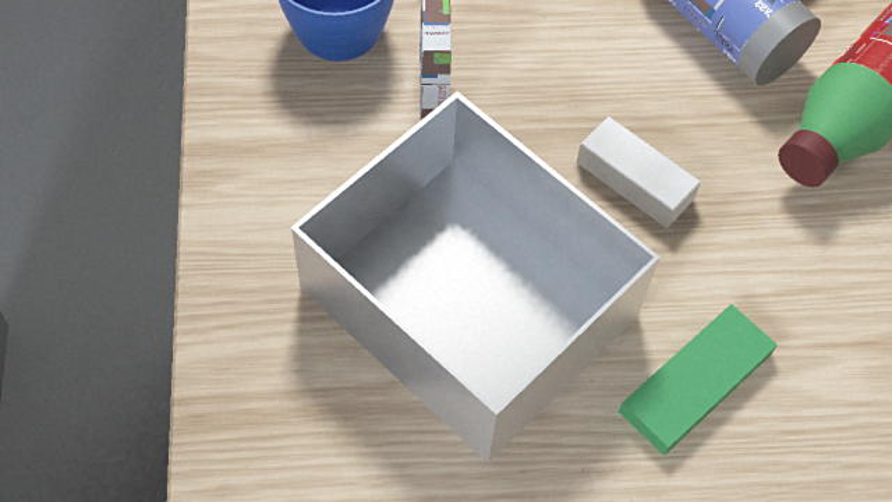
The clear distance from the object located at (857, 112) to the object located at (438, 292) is 0.120m.
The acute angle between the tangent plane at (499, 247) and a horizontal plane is 0 degrees.
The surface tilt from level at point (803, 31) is 89 degrees.
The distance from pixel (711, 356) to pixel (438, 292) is 0.147m.
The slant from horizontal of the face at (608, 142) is 0 degrees.
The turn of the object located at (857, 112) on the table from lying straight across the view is 48 degrees.
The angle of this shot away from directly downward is 29 degrees.
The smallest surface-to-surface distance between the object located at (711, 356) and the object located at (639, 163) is 0.059m.
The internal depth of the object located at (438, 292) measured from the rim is 0.062m.
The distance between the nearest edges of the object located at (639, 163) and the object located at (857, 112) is 0.047m.
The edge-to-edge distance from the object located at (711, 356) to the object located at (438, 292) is 0.028m.
